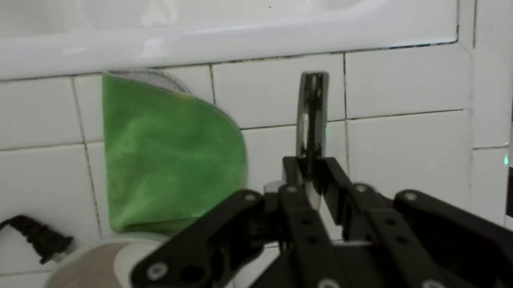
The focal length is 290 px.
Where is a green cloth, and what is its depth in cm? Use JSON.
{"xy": [175, 148], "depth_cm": 23.5}
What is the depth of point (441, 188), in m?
0.271
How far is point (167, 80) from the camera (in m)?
0.238
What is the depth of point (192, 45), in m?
0.237
